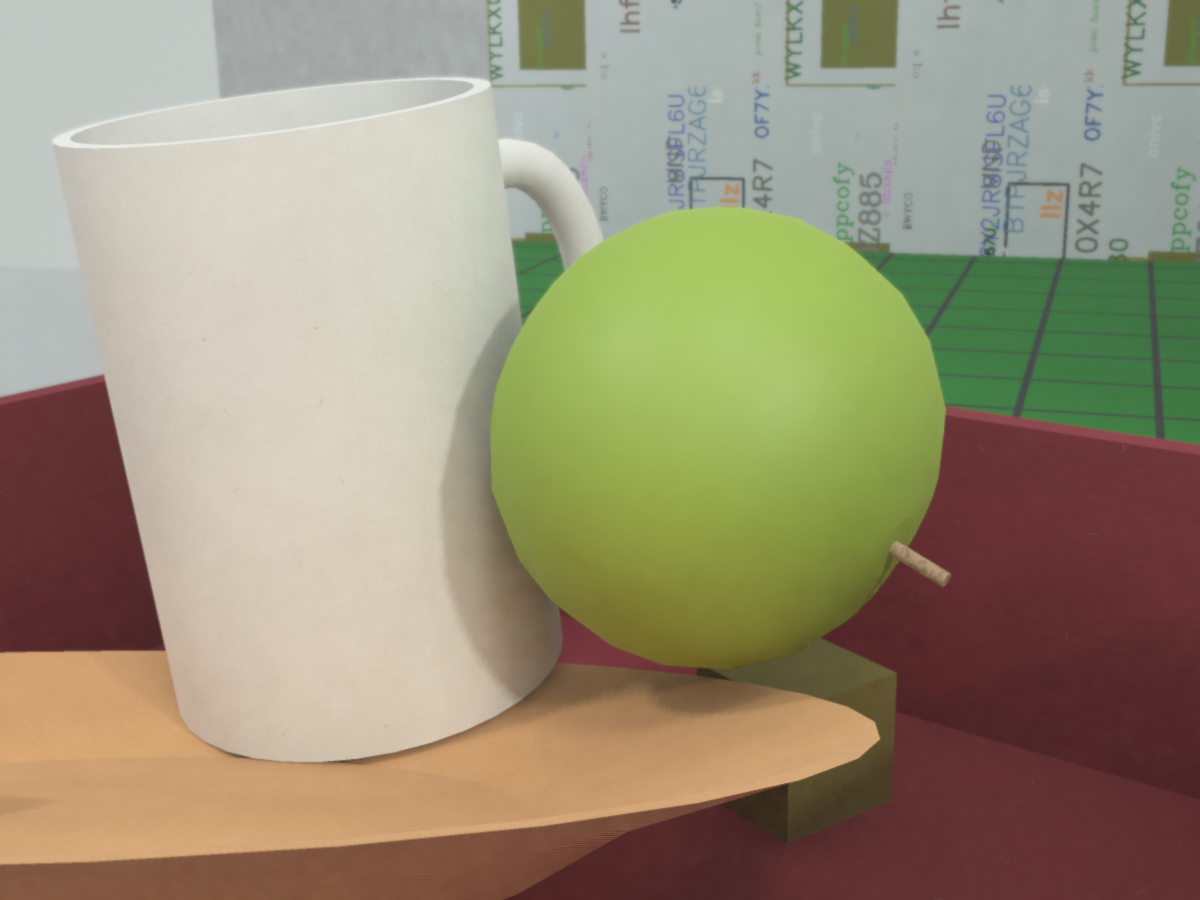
1. Need to know the nearer one: the spot at pixel x=879, y=804 or the mug at x=321, y=402.
the mug at x=321, y=402
2. What's the depth of the spot at pixel x=24, y=642 in this frame? In centimetres, please.
36.5 cm
3. Under 60 cm from the camera, the spot at pixel x=91, y=474?
yes
